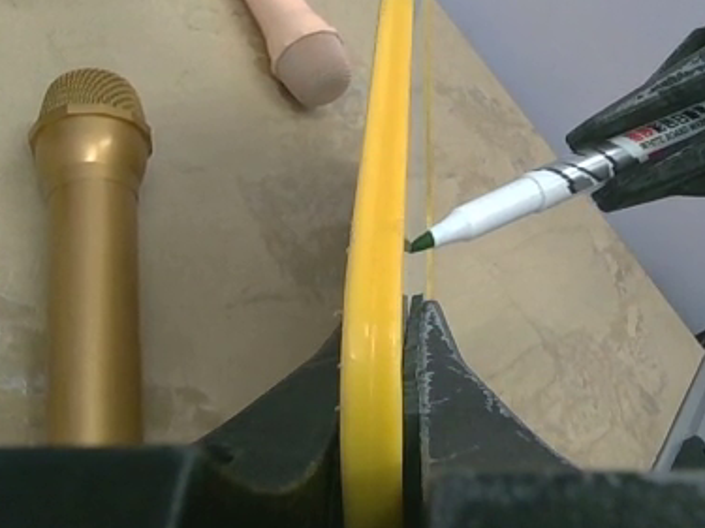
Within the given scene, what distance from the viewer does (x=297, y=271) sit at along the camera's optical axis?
40.4 centimetres

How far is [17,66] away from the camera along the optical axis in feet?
1.195

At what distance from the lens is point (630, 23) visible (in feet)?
2.147

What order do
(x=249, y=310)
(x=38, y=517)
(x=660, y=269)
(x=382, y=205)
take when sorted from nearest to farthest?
(x=38, y=517)
(x=382, y=205)
(x=249, y=310)
(x=660, y=269)

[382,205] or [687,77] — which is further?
[687,77]

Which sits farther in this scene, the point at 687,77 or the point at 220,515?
the point at 687,77

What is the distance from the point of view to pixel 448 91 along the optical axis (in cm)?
63.1

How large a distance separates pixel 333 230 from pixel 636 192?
0.280 m

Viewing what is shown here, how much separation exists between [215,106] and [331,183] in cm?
8.4

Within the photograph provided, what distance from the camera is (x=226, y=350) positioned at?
34.9 centimetres

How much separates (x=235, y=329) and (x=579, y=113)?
47.9 cm

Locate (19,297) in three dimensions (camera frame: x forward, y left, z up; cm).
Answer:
(30.6, 13.0, -1.2)

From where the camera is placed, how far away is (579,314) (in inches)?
22.06

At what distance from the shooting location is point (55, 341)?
0.283m

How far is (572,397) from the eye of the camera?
0.496 m

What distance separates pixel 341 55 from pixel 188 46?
9.3cm

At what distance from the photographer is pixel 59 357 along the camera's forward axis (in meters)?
0.279

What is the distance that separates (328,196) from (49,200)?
178 mm

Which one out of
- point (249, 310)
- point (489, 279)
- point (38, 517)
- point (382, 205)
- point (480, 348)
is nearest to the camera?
point (38, 517)

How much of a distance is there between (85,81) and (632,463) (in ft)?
1.357

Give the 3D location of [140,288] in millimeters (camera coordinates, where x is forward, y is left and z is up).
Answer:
(340, 93, -10)

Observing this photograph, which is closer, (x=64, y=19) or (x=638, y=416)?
(x=64, y=19)

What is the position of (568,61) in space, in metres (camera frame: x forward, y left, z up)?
(0.695, -0.214, 0.201)
